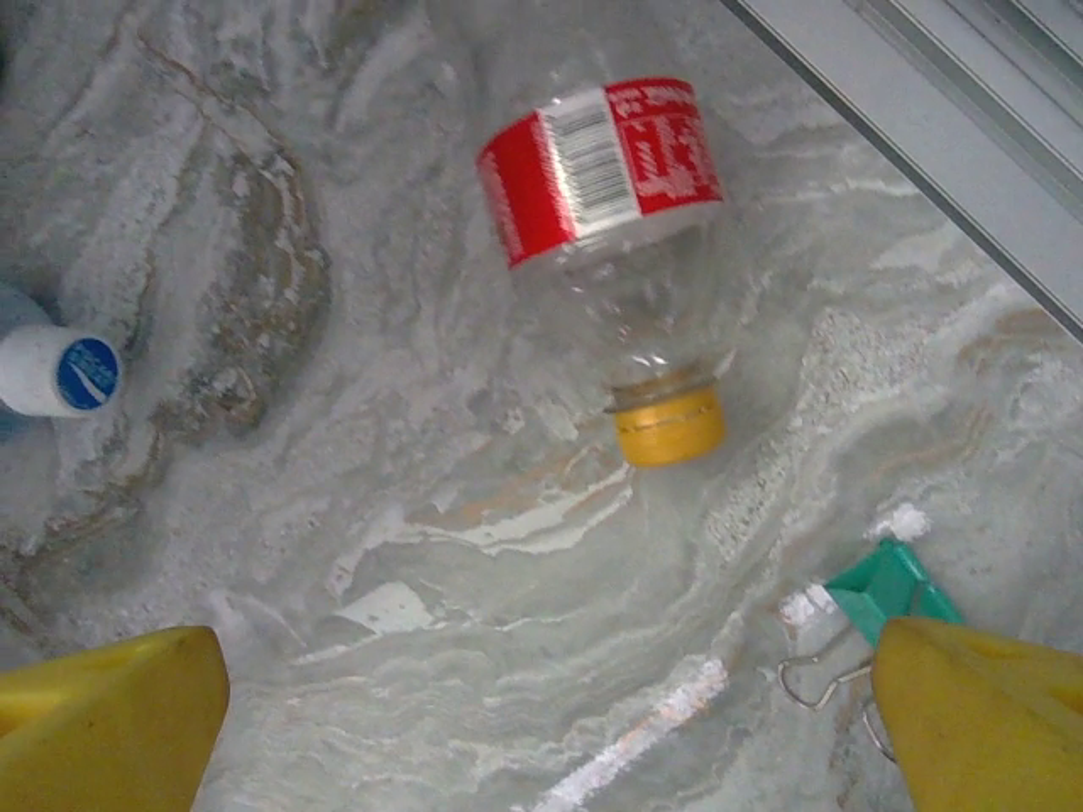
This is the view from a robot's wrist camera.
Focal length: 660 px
the red-and-white label near (611, 156) real width: 3.2 cm
the red-and-white label near (611, 156) longest dimension: 5.7 cm
the red-and-white label near (611, 156) z distance from camera: 15.7 cm
